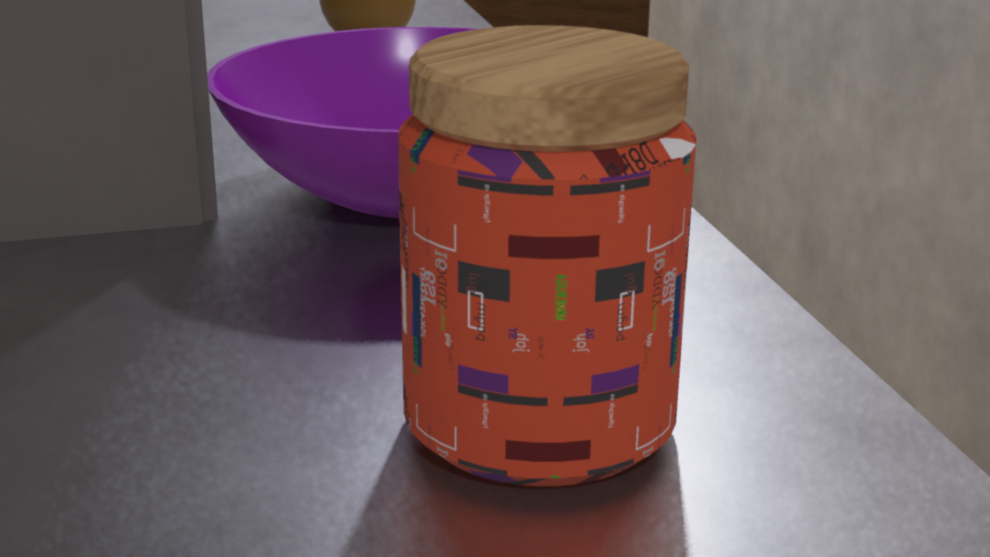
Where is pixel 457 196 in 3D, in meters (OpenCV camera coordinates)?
(-0.009, -0.019, 0.308)

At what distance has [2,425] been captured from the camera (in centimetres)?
36.3

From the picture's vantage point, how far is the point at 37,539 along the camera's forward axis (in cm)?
31.3

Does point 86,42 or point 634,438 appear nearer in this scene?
point 634,438

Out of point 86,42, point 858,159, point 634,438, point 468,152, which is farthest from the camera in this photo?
point 858,159

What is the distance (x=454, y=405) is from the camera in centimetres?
33.0

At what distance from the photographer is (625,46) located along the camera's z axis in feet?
1.095

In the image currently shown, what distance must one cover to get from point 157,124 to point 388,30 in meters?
0.150

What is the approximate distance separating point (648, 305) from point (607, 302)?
0.013 meters

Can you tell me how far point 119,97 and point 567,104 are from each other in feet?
0.794

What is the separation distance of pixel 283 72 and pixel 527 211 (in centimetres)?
30.2

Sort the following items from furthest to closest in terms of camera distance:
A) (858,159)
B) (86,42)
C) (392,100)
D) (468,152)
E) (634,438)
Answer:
(858,159)
(392,100)
(86,42)
(634,438)
(468,152)

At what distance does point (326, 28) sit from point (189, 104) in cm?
35.4

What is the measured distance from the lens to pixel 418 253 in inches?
12.78

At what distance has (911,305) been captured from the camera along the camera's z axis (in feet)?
2.787

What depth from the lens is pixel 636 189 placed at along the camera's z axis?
0.306 metres

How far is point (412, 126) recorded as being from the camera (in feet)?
1.068

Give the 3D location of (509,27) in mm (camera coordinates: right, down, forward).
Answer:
(4, -66, 353)

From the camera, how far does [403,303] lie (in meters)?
0.342

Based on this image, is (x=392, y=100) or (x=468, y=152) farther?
(x=392, y=100)

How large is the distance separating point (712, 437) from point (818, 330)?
0.270 ft

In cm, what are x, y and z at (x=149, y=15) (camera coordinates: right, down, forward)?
(-12.3, -9.4, 47.4)

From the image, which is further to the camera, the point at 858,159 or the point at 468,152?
the point at 858,159
